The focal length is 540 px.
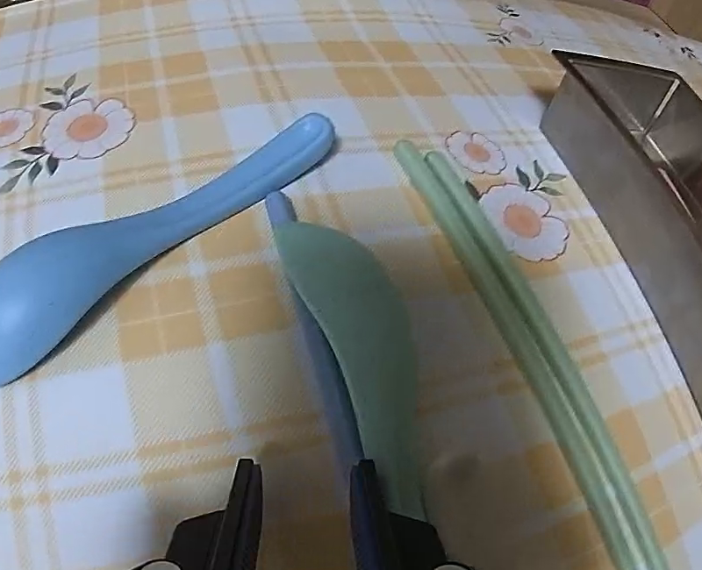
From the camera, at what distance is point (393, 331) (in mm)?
150

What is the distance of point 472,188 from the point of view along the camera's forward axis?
20.6cm

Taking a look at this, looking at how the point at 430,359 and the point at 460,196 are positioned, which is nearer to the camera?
the point at 430,359

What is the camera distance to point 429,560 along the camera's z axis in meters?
0.080

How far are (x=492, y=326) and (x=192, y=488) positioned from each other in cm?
10.4

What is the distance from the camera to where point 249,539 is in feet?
0.295

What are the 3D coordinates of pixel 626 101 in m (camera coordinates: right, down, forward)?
(0.143, -0.097, 0.242)

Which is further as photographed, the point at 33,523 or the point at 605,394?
the point at 605,394

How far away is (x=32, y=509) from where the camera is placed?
112 millimetres

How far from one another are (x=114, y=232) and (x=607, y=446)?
165mm

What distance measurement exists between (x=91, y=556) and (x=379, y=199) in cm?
14.8

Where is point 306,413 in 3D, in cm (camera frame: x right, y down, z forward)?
(-1.2, 3.5, 14.3)

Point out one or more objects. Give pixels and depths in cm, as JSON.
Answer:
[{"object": "green spoon", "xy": [358, 323], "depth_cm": 14.7}, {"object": "blue spoon", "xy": [132, 260], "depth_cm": 14.9}]

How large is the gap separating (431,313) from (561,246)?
68 millimetres

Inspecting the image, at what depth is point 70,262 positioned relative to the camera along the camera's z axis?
0.136 metres

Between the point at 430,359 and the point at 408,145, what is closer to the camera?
the point at 430,359

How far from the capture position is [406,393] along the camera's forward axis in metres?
0.142

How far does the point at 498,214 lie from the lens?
0.202 m
